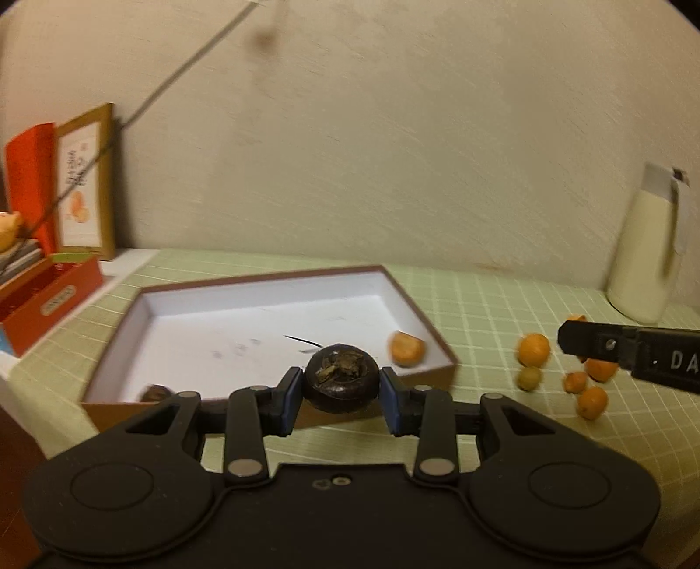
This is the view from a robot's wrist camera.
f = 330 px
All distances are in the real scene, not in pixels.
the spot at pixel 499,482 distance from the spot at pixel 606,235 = 63.2 centimeters
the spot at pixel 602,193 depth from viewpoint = 42.6 centimeters
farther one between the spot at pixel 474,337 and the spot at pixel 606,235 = The spot at pixel 606,235
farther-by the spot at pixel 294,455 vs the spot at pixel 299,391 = 8.9 centimeters
